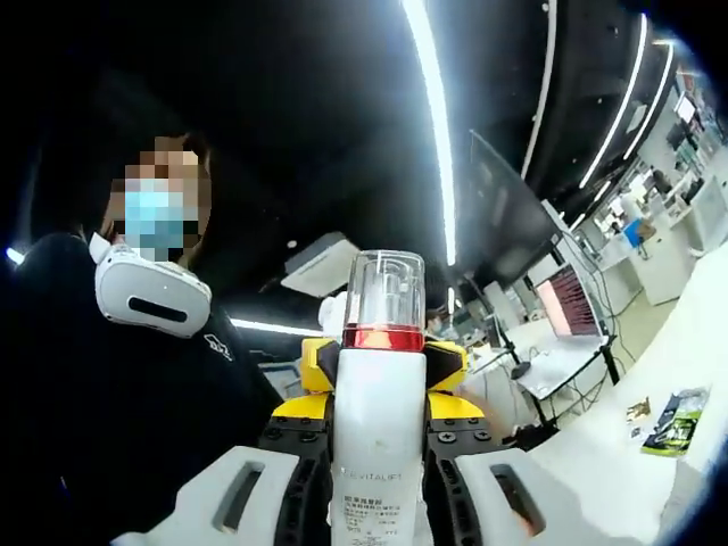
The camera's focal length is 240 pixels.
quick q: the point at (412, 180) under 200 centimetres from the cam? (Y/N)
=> N
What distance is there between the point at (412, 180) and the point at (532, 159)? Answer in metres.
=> 2.176 metres
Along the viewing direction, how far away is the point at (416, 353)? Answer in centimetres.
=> 9.5 centimetres
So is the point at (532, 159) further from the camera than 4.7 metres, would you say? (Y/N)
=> N
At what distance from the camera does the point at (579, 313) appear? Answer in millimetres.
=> 523 millimetres
